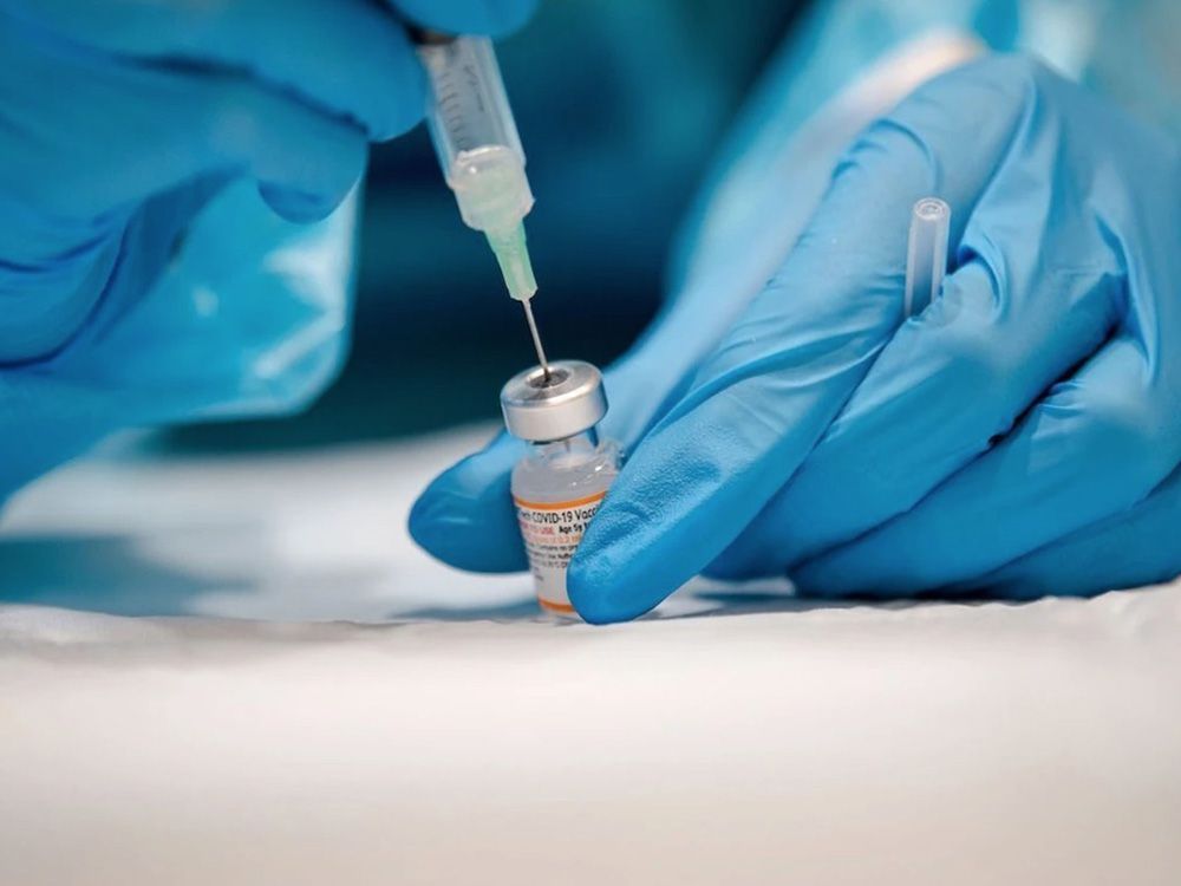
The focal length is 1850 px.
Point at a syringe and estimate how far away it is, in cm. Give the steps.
Location: (482, 155)
Endpoints: (447, 34), (548, 375)
Apparent size = sqrt((548 - 447)^2 + (375 - 34)^2) = 356 px
Physical size: about 4.9 cm
Depth = focal length * physical size / apparent size = 1850 * 4.9 / 356 = 25.5 cm
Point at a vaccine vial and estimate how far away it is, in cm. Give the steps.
Location: (558, 467)
Endpoints: (555, 613), (560, 360)
Apparent size = sqrt((560 - 555)^2 + (613 - 360)^2) = 253 px
Physical size: about 3.5 cm
Depth = focal length * physical size / apparent size = 1850 * 3.5 / 253 = 25.6 cm
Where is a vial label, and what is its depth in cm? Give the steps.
Location: (554, 544)
Endpoints: (547, 608), (559, 502)
Apparent size = sqrt((559 - 547)^2 + (608 - 502)^2) = 107 px
Physical size: about 1.5 cm
Depth = focal length * physical size / apparent size = 1850 * 1.5 / 107 = 25.9 cm
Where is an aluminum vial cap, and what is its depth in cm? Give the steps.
Location: (553, 401)
Endpoints: (504, 414), (602, 390)
Apparent size = sqrt((602 - 504)^2 + (414 - 390)^2) = 101 px
Physical size: about 1.4 cm
Depth = focal length * physical size / apparent size = 1850 * 1.4 / 101 = 25.6 cm
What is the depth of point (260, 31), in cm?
23.6
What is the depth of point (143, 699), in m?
0.226
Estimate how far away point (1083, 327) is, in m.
0.257
